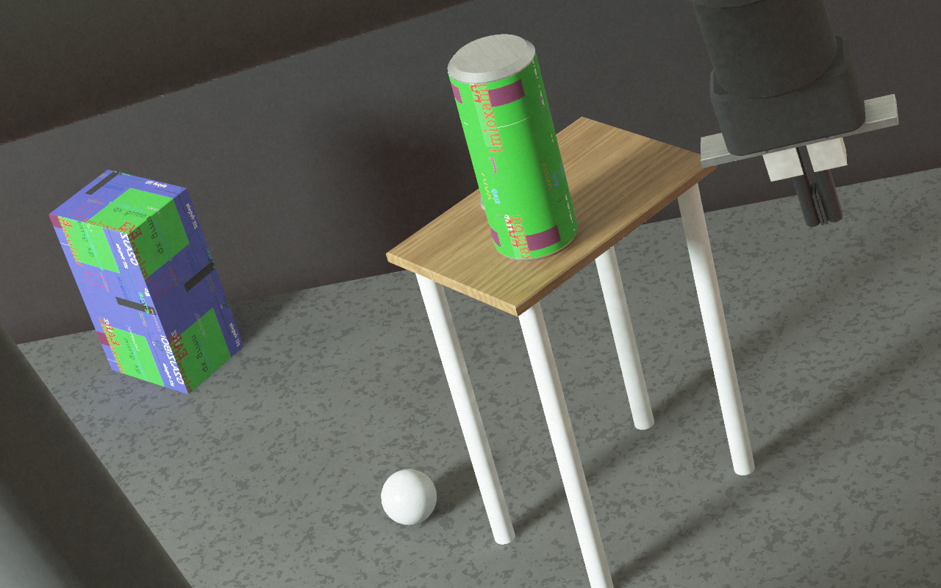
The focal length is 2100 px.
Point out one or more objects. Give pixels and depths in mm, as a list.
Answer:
- can (513, 146): 1238 mm

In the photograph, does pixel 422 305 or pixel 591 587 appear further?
pixel 422 305

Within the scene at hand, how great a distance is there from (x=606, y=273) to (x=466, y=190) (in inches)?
21.66

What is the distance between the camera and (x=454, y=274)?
1.296 metres

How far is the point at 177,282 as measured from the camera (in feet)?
5.495

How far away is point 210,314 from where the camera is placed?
1.711 meters

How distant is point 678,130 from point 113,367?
572 mm

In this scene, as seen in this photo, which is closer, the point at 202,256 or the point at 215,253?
the point at 202,256

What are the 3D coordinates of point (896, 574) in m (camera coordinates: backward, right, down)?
(-1.354, 0.275, 0.181)

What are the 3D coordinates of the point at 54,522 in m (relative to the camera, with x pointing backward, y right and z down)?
(-0.951, -0.188, 0.103)

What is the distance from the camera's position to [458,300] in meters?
1.731

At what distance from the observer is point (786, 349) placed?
1576mm

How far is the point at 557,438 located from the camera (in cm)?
132.5

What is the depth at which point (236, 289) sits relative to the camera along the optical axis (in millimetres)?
2060

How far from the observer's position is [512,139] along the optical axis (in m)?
1.235

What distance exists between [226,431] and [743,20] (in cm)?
71.0

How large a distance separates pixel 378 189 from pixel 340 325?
0.924ft

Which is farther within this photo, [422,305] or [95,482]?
[422,305]
